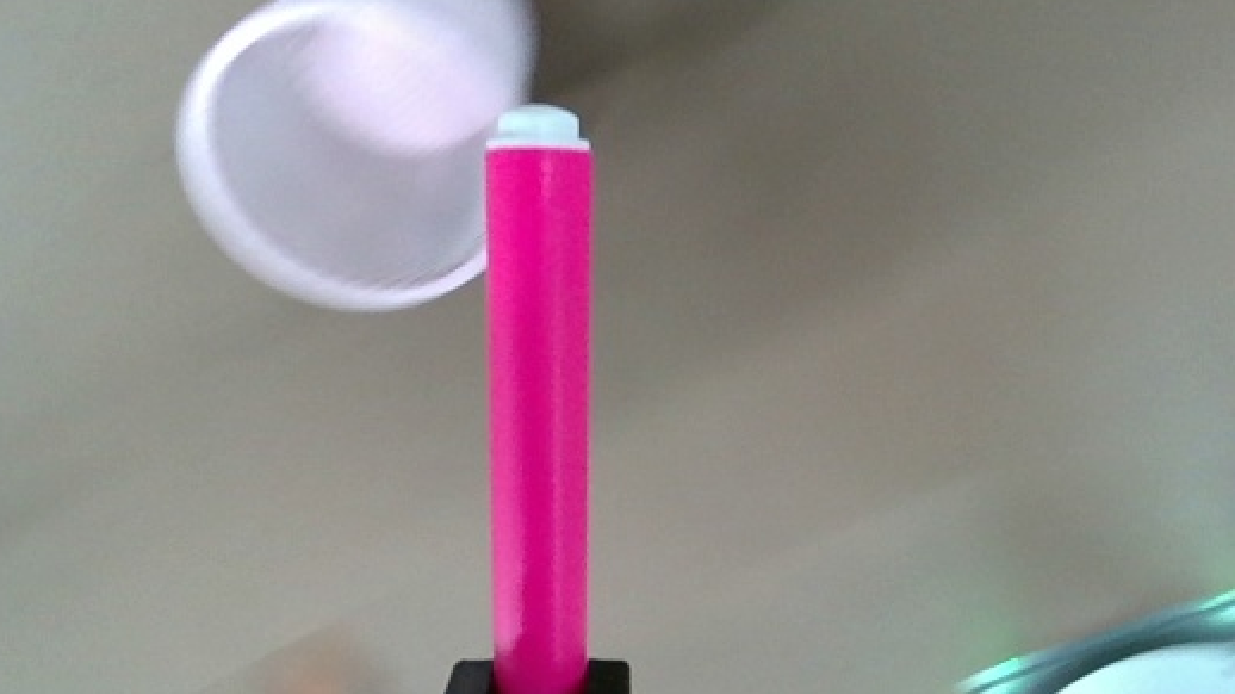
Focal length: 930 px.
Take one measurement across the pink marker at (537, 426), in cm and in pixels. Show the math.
Real size ≈ 1.4 cm
Edge pixels: (492, 426), (587, 426)
Size in the image = 587 − 492 = 95 px
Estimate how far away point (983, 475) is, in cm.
48.2
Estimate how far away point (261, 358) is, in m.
0.41
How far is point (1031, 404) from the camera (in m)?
0.45
